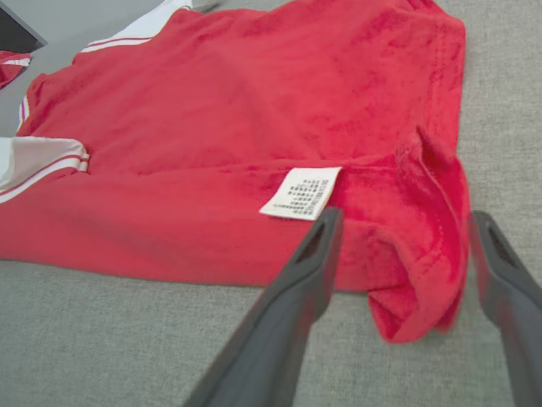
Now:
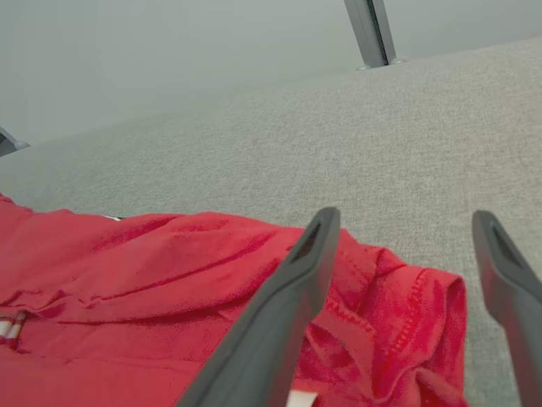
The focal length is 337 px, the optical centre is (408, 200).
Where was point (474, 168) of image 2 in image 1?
[494, 10]
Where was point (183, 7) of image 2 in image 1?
out of view
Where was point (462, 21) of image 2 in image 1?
out of view
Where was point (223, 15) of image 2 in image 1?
out of view
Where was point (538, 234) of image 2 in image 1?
out of view
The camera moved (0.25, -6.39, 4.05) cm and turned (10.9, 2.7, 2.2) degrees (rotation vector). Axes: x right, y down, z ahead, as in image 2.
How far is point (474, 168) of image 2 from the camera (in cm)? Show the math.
Same point in image 1: (494, 10)
Lens distortion: small
With the camera's turn undone = (494, 10) rotated by (-10.9, -2.7, -2.2) degrees = (465, 86)
Parallax in y = 86 - 168 = -82 px
Pixels from centre = 86 - 200 = -114 px
Depth = (focal length · move down - pixels from centre · move ahead) / parallax = (337 · (-6.39) - (-114) · 4.05) / (-82) = (-2153.43 - (-461.7)) / (-82) = -1691.73 / (-82) = 20.6 cm
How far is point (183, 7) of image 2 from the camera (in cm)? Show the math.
Same point in image 1: out of view, so can't triangulate
Estimated depth ≈ 58.2 cm
